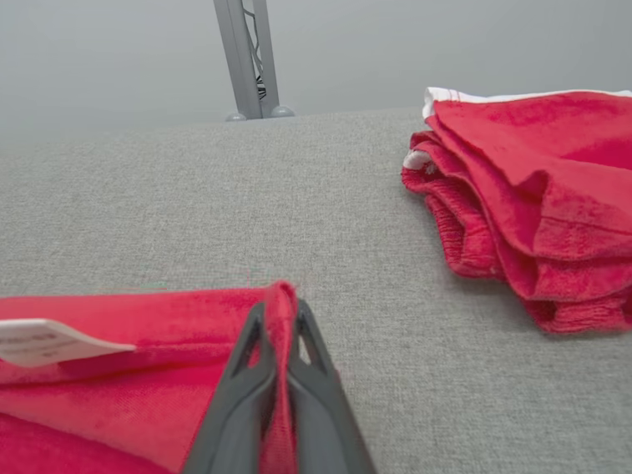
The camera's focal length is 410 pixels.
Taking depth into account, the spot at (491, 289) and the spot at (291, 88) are 53.1 cm apart.
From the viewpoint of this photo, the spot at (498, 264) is 17.3 cm away.
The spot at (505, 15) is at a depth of 57.4 cm.
